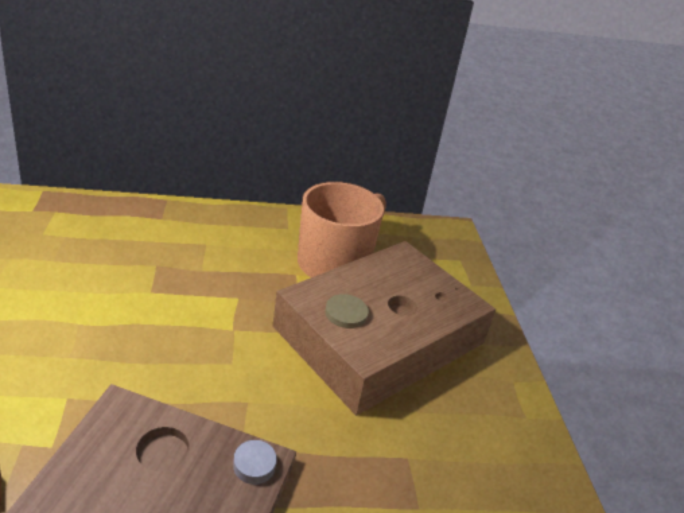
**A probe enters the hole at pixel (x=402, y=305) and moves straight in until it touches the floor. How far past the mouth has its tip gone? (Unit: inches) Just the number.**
0.5

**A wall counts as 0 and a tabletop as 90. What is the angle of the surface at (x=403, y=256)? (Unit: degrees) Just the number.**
90

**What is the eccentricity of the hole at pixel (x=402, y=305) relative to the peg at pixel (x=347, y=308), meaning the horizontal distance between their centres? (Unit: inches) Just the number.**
2.5

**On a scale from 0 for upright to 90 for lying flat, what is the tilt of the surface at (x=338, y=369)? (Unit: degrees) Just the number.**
0

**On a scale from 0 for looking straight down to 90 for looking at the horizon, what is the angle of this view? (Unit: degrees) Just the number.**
54

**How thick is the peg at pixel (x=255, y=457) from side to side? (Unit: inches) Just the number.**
1.4

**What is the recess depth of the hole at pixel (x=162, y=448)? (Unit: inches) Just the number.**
0.4

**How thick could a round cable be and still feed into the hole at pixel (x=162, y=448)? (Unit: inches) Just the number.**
1.7

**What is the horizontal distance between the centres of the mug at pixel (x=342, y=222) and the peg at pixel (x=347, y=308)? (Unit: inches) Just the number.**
5.9

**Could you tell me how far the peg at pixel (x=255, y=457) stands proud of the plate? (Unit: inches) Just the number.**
0.4

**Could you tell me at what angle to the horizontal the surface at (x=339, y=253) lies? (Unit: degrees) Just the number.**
88

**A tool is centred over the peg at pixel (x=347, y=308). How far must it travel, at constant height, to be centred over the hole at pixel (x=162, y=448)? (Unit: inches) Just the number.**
8.4

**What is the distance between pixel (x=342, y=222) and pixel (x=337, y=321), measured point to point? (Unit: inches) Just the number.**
8.4

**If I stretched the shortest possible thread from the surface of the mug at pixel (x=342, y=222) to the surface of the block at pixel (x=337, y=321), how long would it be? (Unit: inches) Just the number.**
0.4

